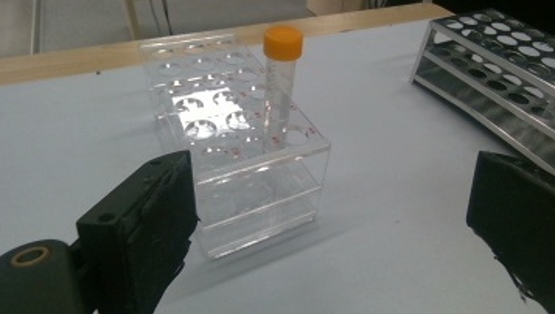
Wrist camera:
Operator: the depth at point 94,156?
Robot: 28 cm
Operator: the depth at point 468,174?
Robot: 28 cm
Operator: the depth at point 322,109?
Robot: 34 cm
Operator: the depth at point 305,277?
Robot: 21 cm
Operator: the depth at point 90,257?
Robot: 7 cm
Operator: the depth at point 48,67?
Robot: 40 cm
